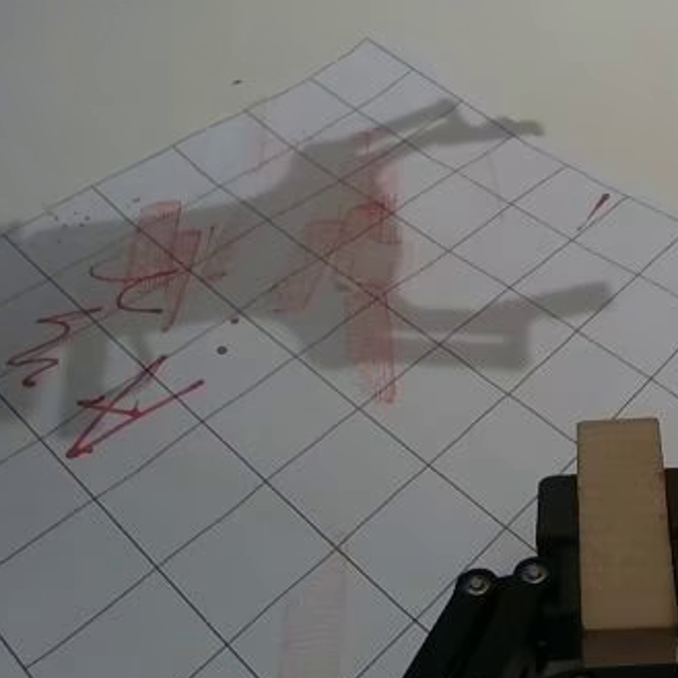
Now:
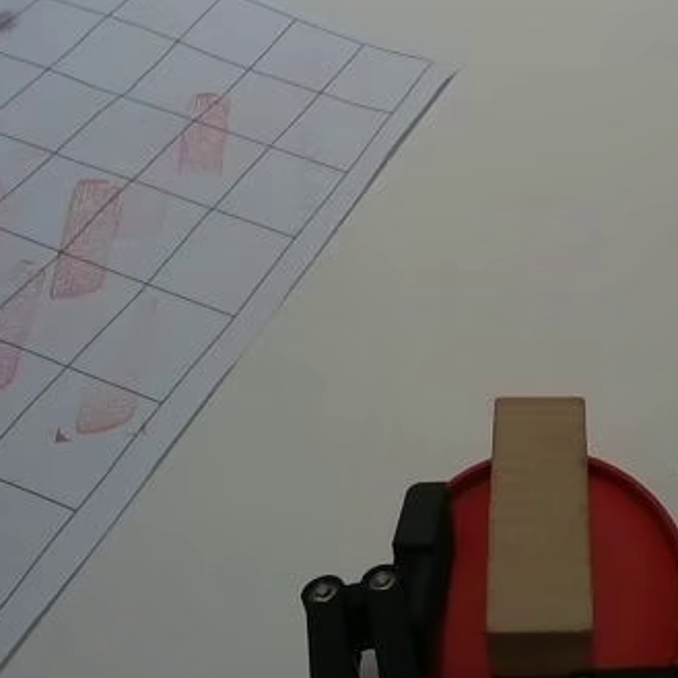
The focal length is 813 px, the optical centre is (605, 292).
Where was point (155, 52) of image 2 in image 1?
out of view
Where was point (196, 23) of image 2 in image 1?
out of view
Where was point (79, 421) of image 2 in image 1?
out of view
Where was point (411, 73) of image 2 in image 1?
out of view
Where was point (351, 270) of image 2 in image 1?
out of view
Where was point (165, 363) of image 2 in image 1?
out of view
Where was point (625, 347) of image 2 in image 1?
out of view
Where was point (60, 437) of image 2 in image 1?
out of view
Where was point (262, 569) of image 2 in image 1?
out of view
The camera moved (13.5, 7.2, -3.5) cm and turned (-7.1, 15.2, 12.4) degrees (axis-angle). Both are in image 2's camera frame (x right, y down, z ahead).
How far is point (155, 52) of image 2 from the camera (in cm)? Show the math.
Match in image 1: out of view, so can't triangulate
Estimated depth: about 27.0 cm
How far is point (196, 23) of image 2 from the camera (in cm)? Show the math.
Match in image 1: out of view, so can't triangulate
Estimated depth: about 27.8 cm
